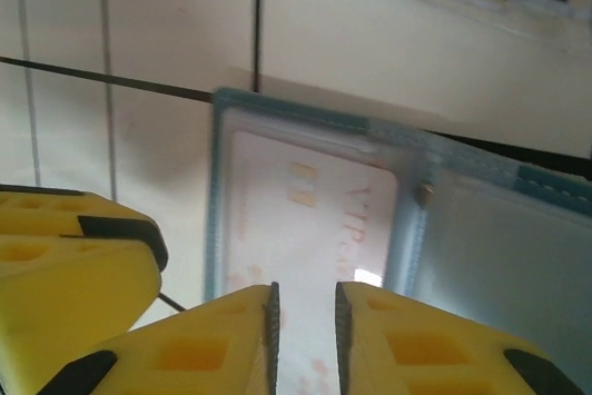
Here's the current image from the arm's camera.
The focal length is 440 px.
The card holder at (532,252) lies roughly 0.05 metres from the fingertips.
